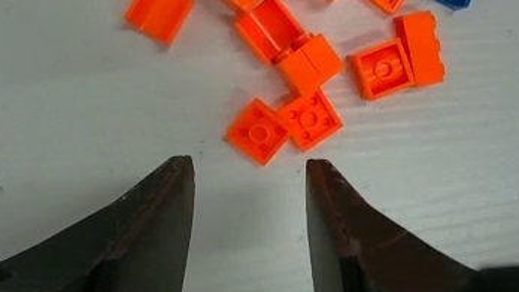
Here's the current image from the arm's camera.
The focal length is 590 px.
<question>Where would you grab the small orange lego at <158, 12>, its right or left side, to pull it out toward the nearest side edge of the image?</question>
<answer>left</answer>
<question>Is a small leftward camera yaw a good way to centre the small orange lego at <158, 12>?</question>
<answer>yes</answer>
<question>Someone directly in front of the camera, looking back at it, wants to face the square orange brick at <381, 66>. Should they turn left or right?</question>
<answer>left</answer>
